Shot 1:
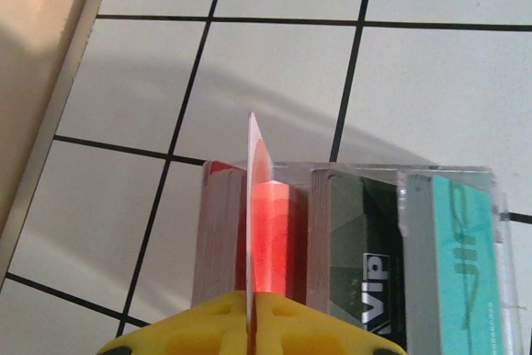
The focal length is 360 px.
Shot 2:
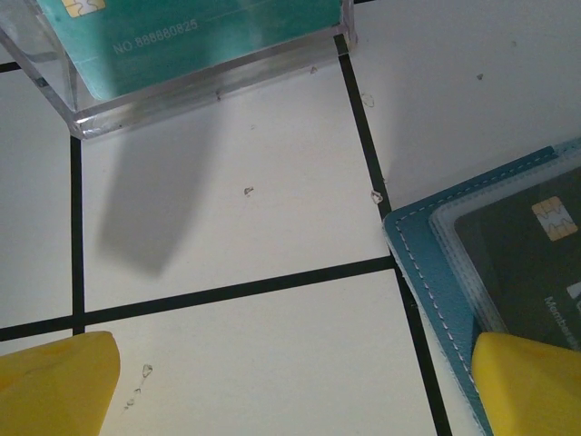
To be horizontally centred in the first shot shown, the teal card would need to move left.
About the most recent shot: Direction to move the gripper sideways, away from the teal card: right.
